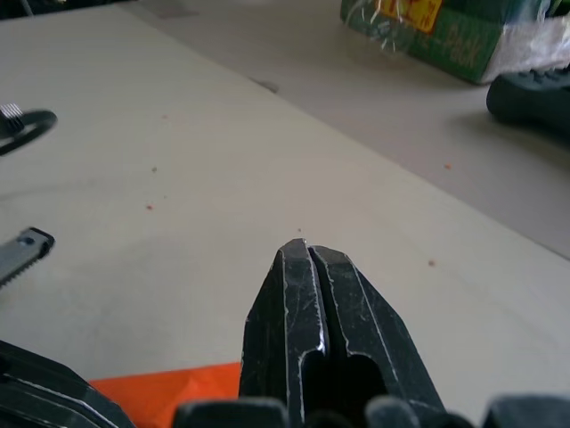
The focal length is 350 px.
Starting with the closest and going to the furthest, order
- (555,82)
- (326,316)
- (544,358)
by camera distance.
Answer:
(326,316) → (544,358) → (555,82)

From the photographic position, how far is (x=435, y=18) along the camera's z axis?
33.4 centimetres

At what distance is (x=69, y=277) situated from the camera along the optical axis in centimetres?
16.5

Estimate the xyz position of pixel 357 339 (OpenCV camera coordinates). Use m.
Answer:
(0.013, 0.022, 0.061)

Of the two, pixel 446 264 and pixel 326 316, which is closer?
pixel 326 316

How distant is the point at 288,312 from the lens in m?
0.065

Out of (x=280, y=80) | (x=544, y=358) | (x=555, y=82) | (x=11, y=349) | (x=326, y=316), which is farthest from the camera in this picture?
(x=280, y=80)

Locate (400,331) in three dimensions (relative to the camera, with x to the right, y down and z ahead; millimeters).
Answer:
(21, 22, 64)

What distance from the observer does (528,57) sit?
1.092 ft

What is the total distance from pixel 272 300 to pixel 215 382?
80 millimetres

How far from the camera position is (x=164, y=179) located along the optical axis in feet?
0.715

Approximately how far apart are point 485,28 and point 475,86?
0.163 ft

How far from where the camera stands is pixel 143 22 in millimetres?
427

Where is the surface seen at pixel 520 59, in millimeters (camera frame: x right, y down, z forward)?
(225, -145, 329)

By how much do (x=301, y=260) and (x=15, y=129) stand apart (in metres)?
0.147

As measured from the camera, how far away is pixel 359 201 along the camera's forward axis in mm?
211

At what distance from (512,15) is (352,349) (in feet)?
1.166

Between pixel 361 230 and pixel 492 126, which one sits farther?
pixel 492 126

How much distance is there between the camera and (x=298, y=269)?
0.076 metres

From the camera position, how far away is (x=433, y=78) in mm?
334

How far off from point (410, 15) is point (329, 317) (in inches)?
14.83

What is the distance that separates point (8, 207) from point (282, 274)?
0.645ft

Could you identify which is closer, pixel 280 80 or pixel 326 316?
pixel 326 316
